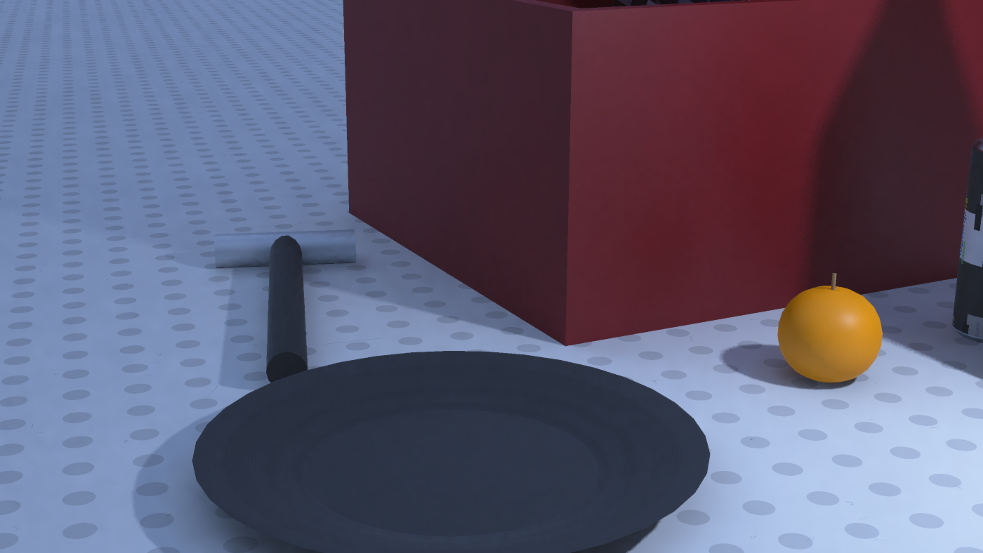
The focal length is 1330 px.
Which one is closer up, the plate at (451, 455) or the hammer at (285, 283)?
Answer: The closer one is the plate.
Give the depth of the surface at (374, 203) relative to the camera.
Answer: It's 1.166 m away.
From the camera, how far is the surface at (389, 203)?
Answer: I'd estimate 1.135 m.
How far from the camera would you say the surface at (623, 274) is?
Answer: It's roughly 0.892 m from the lens.
